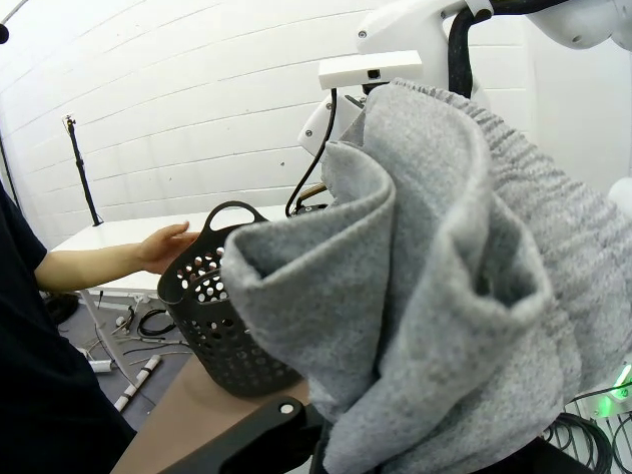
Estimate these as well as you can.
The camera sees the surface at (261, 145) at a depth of 167 centimetres.
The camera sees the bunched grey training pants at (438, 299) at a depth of 6 centimetres.
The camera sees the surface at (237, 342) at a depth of 46 centimetres.
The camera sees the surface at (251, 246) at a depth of 7 centimetres.
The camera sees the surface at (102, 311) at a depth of 234 centimetres.
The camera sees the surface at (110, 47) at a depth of 157 centimetres.
